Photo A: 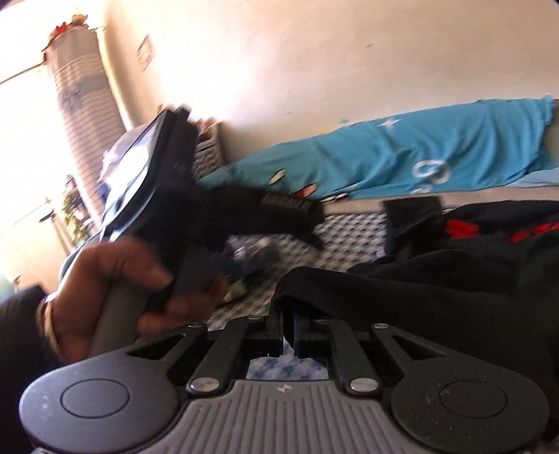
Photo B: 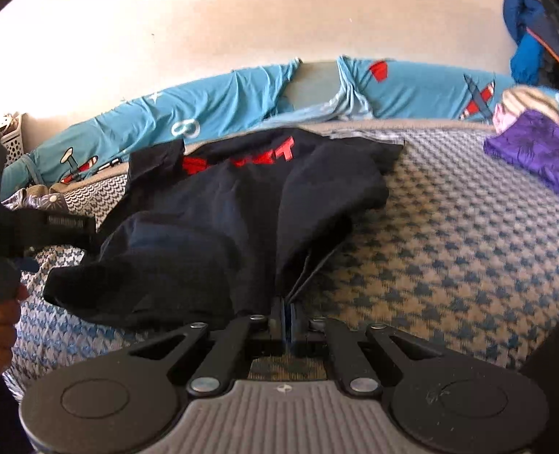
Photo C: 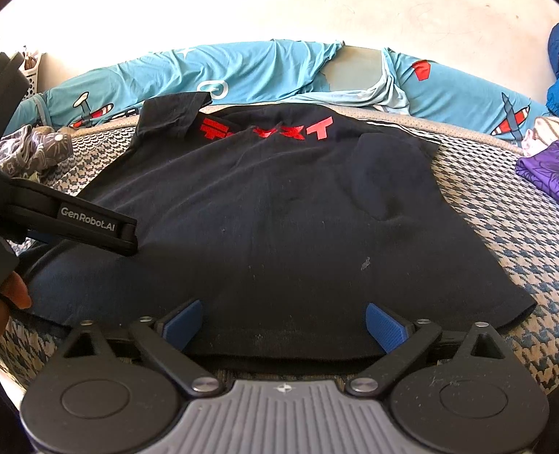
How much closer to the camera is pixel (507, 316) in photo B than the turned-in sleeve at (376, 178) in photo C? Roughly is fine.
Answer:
118 mm
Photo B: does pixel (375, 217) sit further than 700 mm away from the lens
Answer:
no
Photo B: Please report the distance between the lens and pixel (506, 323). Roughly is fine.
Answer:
around 137 mm
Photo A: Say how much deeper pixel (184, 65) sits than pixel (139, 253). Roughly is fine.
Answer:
around 751 mm
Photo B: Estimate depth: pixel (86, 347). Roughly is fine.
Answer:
around 171 mm
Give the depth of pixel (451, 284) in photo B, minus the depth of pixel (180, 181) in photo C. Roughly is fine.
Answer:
-108 mm
